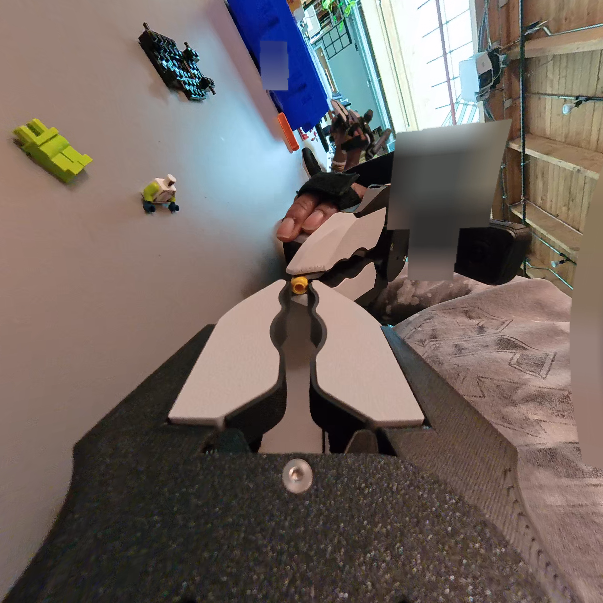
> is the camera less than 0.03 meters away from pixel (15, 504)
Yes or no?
No
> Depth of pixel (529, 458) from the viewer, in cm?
17.8
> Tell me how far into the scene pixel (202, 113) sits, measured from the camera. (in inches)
9.7
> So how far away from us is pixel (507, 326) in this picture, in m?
0.273
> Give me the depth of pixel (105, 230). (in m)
0.123
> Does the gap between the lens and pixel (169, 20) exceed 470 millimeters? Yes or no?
No
